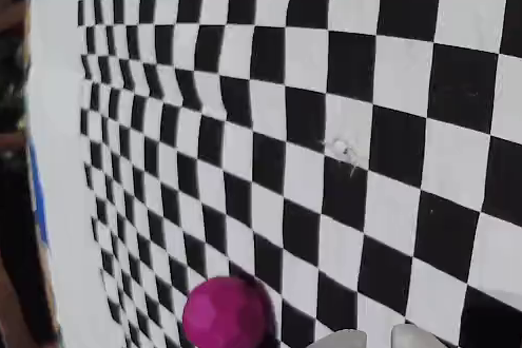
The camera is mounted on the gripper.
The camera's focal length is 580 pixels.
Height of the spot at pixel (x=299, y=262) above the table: 0 inches
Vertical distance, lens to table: 5 inches
